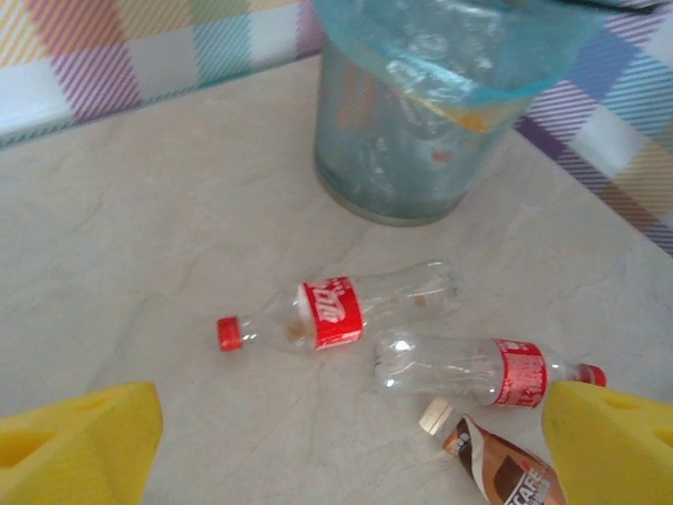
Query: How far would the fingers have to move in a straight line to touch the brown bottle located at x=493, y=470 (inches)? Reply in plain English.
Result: Approximately 12.7 inches.
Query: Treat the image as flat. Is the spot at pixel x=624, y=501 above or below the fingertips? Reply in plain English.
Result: In the image, the spot at pixel x=624, y=501 is below the fingertips.
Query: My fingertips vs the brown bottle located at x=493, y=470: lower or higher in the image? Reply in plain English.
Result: The fingertips are higher in the image.
